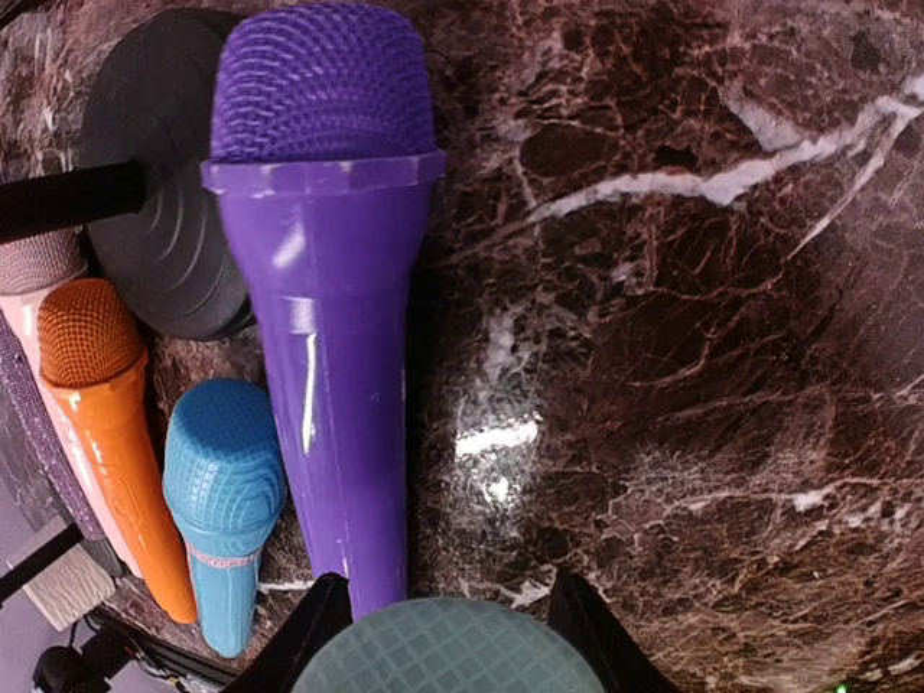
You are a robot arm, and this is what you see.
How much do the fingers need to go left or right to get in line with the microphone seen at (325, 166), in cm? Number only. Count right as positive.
-2

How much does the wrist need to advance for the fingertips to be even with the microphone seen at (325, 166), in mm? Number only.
18

